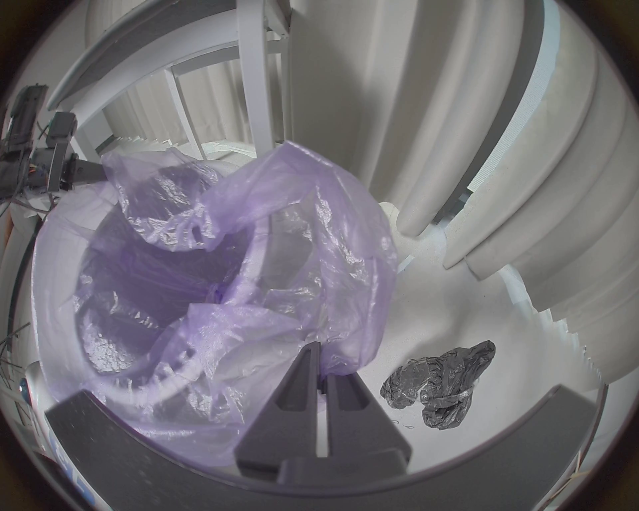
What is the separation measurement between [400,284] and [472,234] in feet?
0.599

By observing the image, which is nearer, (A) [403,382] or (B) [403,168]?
(A) [403,382]

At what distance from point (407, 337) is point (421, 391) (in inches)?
5.34

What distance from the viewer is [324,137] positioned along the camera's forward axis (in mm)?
357

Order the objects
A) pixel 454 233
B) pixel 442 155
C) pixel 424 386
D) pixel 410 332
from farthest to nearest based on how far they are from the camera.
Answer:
pixel 454 233, pixel 410 332, pixel 442 155, pixel 424 386

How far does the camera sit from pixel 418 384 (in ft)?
0.560

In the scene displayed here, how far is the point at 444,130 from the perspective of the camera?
19.5 cm

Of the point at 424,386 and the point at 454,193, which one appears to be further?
the point at 454,193

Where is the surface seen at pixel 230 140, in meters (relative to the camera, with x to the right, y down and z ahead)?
(-0.363, -0.469, 0.573)

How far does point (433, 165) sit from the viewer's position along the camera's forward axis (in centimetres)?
24.1

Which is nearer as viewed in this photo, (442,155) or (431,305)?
(442,155)

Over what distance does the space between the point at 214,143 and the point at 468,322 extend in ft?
3.511

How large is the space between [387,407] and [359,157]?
0.487m

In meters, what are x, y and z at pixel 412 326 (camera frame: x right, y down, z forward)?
(0.186, 0.141, 0.304)

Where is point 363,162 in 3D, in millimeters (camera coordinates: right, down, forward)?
(93, -197, 330)

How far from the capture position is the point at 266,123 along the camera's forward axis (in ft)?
0.545

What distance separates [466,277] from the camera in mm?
361

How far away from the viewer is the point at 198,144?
450 millimetres

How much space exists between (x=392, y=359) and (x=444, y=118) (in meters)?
0.425

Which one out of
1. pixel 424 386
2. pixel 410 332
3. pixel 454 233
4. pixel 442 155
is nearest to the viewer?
pixel 424 386

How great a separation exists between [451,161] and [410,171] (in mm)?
131

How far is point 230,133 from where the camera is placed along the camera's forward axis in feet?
1.784

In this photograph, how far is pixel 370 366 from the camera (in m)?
0.273
